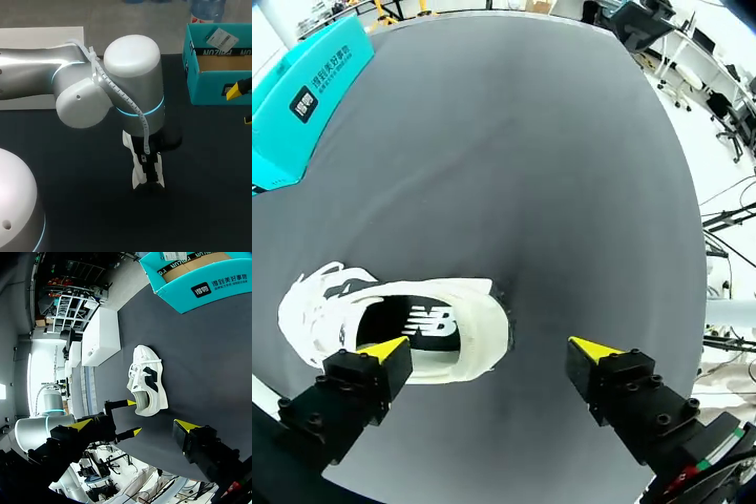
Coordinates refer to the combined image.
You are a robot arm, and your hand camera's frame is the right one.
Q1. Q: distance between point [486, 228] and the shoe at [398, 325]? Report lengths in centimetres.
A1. 13.6

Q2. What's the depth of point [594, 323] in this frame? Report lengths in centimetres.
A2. 22.5

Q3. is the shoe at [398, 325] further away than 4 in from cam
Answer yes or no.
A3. Yes.

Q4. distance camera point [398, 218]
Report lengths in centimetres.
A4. 23.7

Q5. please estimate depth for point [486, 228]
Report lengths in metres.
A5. 0.239

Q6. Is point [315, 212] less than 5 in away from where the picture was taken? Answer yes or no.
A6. No.

